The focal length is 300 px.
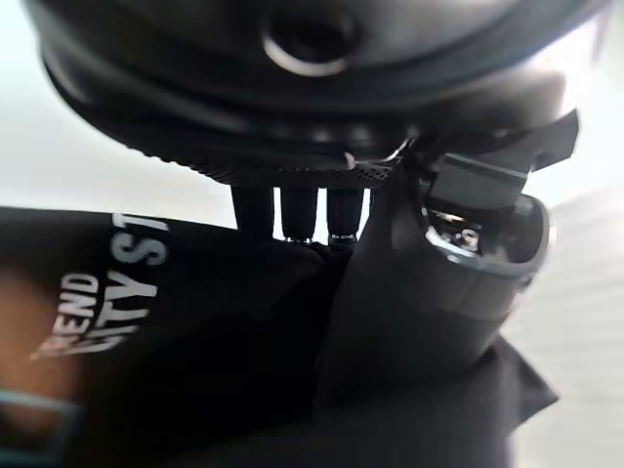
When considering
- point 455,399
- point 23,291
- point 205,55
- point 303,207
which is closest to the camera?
point 205,55

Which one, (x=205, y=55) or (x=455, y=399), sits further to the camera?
(x=455, y=399)

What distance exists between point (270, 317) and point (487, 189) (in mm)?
85

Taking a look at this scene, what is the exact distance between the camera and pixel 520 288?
0.195 ft

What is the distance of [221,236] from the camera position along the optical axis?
122mm

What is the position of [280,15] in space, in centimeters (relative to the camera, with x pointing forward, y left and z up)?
(4.2, 0.4, 3.0)

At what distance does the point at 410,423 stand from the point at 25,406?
0.105 metres

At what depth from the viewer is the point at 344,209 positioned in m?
0.133

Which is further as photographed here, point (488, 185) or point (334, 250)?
point (334, 250)

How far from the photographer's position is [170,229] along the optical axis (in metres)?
0.117

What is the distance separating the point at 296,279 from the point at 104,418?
2.90 inches

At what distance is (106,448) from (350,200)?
4.54 inches

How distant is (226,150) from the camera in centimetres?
6.7

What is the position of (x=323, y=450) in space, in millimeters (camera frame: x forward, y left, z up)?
(64, -3, -48)

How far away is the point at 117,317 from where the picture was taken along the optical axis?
101 mm

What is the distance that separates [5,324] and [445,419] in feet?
0.415

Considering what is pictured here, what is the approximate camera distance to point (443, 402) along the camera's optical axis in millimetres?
69

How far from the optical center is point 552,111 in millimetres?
53

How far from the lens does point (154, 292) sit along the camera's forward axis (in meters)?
0.106

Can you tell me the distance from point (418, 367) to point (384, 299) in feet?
0.066

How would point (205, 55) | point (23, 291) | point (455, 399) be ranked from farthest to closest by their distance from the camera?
point (23, 291), point (455, 399), point (205, 55)

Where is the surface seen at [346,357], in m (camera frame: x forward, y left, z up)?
(0.079, -0.009, -0.034)

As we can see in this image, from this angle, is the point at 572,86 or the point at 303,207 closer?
the point at 572,86
